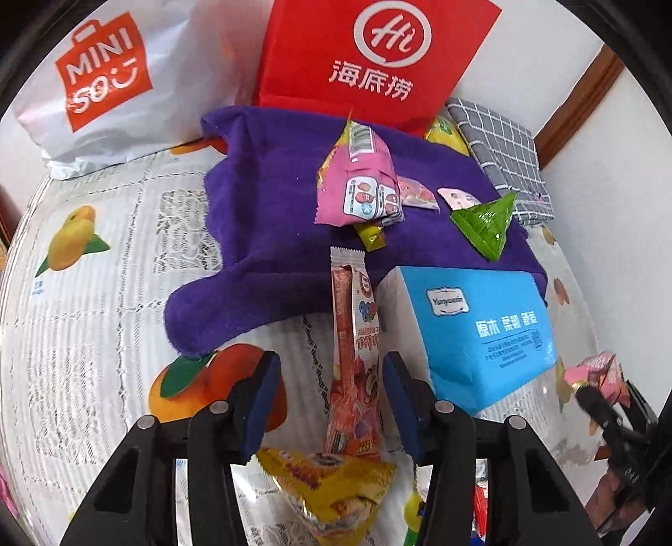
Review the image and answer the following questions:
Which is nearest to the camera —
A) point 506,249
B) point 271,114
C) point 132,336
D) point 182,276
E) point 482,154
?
point 132,336

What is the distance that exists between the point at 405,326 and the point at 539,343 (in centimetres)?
11.7

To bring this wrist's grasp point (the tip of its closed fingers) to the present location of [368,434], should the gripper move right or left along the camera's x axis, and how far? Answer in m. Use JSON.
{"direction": "right", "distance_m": 0.019}

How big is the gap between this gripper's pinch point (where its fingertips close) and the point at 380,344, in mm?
33

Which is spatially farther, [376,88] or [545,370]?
[376,88]

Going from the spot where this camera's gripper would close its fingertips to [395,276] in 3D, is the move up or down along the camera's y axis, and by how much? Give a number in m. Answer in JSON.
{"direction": "up", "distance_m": 0.043}

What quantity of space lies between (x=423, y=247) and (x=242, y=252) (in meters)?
0.160

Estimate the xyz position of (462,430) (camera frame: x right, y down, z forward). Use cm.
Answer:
(3.9, 4.1, 6.2)

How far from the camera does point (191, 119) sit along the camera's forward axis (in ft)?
0.580

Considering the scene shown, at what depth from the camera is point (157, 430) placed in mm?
60

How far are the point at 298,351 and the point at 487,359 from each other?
0.109 meters

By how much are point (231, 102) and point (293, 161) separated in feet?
0.337

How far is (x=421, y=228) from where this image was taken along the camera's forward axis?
9.19 inches

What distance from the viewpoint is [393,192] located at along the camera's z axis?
158mm

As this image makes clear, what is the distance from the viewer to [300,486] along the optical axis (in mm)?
78

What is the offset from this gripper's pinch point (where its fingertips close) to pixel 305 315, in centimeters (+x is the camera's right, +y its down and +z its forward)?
(-1.6, -2.0, 3.3)

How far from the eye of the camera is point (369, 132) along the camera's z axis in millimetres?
156

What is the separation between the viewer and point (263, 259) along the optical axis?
0.433ft

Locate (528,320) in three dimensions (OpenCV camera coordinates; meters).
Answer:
(0.140, 0.020, 0.144)

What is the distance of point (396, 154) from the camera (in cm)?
28.1

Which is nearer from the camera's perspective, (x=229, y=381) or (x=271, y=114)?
(x=229, y=381)

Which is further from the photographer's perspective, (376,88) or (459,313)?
(376,88)

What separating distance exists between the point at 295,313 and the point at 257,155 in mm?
158

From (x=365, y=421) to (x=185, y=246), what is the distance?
0.157 metres

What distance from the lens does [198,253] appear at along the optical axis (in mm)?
158

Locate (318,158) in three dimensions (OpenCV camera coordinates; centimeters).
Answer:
(-1.3, -13.6, 23.8)

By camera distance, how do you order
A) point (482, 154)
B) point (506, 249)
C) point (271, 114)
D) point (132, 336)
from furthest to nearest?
point (482, 154), point (506, 249), point (271, 114), point (132, 336)
